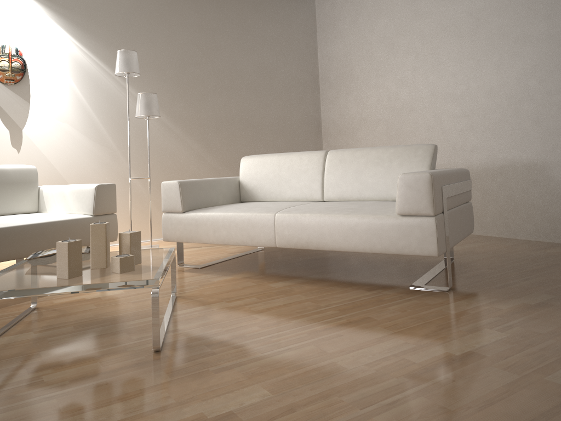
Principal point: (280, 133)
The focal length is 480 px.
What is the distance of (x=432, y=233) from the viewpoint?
2219 mm

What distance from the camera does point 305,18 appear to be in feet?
19.0

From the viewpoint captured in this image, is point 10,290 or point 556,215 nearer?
point 10,290

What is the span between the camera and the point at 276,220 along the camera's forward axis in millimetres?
2670

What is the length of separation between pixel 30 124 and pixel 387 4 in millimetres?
3526

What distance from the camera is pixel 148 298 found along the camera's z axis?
2.44 m

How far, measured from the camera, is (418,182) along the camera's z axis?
226 centimetres

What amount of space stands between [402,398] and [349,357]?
1.01 feet

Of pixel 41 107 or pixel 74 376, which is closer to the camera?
pixel 74 376

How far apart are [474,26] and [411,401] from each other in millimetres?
3457

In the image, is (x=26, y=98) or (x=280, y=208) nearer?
(x=280, y=208)

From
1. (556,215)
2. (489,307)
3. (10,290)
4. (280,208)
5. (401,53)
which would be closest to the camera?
(10,290)

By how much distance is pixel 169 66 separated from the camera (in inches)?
188

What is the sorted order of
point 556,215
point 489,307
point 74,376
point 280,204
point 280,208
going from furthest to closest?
1. point 556,215
2. point 280,204
3. point 280,208
4. point 489,307
5. point 74,376

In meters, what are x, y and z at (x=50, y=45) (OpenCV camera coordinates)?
(-2.01, -0.77, 4.20)

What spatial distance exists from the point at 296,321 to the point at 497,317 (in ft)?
2.61

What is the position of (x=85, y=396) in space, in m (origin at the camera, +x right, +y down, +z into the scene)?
(-0.56, 0.75, 1.38)

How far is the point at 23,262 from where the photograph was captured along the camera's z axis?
2196 mm

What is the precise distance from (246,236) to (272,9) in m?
3.42

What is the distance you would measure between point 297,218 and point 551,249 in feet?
6.20

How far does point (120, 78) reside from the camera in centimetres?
451

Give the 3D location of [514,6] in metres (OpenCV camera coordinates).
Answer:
(1.83, -0.99, 3.74)

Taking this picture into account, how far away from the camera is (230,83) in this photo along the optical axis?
16.9 feet
